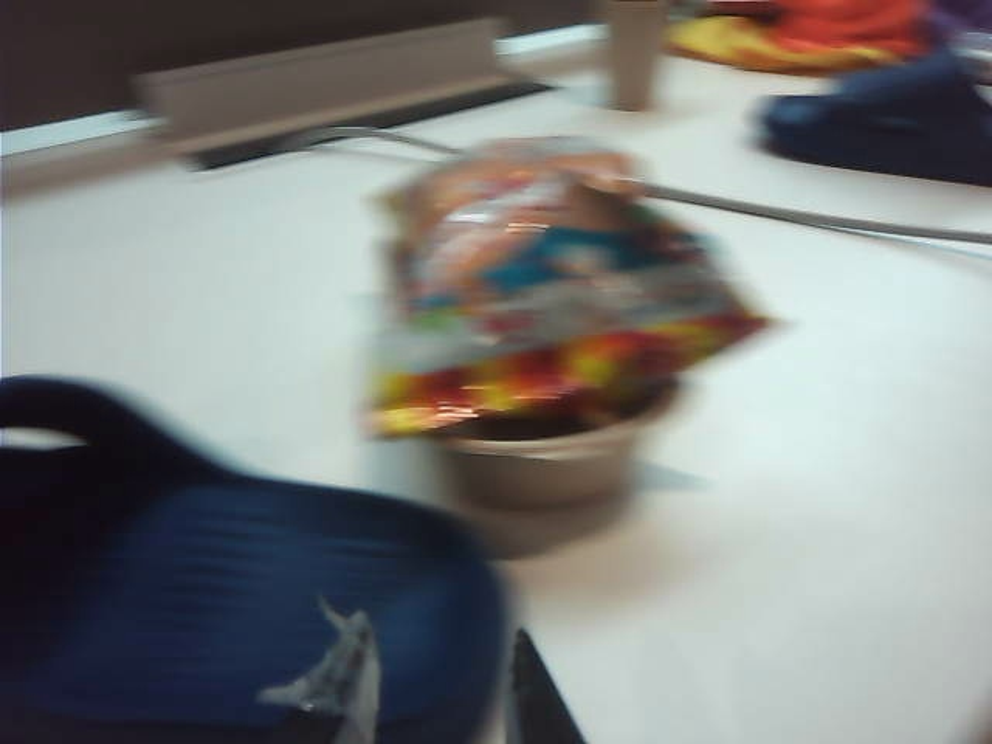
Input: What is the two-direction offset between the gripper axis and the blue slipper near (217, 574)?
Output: left 84 millimeters, down 84 millimeters
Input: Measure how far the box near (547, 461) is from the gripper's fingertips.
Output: approx. 142 millimeters
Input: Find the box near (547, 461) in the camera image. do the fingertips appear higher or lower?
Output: lower
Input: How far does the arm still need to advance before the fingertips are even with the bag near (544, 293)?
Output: approx. 155 millimeters
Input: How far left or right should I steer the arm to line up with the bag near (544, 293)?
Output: right 20 millimeters
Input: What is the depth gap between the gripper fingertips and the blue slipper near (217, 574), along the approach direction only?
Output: approx. 99 millimeters
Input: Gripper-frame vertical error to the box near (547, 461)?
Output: down 60 millimeters
